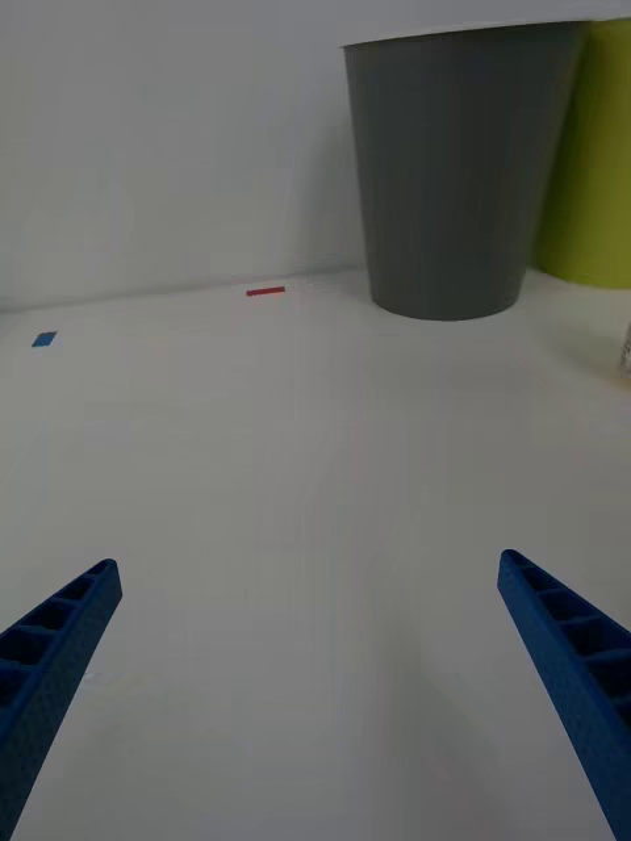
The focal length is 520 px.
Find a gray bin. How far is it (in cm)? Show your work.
Position in the image: (454, 162)
Opposite edges: (464, 30), (495, 312)
Span in the image = √((495 − 464)² + (312 − 30)²) = 284 px
Real span ≈ 23.1 cm
Distance from the camera = focal length × real span ÷ span in the image = 520 × 23.1 ÷ 284 = 42.3 cm
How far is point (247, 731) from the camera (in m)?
0.195
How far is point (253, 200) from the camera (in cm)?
59.1
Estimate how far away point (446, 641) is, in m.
0.218
